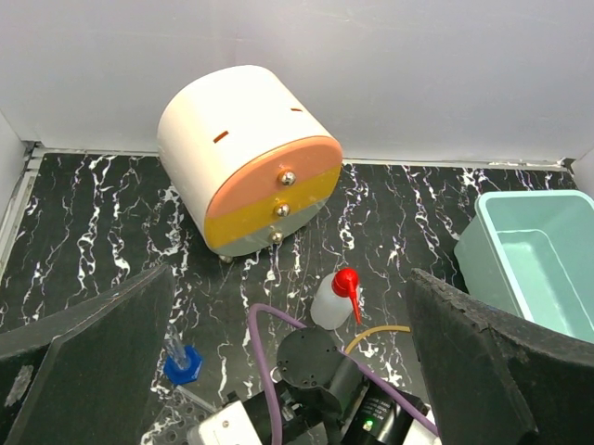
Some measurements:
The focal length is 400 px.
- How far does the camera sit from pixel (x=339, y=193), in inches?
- around 31 in
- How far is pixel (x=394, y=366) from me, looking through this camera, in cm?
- around 62 cm
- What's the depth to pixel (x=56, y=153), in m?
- around 0.75 m
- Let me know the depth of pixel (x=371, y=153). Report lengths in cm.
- around 85 cm
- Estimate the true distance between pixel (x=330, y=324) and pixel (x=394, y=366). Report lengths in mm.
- around 121 mm
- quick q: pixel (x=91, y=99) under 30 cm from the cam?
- no
